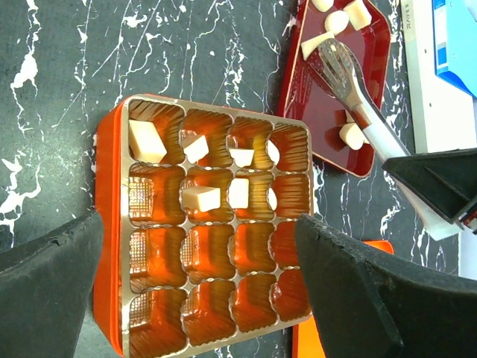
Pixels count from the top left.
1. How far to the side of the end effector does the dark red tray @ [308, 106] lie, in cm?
right 12.8
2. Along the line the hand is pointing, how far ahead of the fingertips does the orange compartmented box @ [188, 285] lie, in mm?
6
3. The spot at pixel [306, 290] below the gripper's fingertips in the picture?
yes
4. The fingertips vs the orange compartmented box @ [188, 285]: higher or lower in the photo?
higher
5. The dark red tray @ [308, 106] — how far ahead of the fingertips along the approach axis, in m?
0.234
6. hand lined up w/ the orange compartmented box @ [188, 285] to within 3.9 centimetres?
no
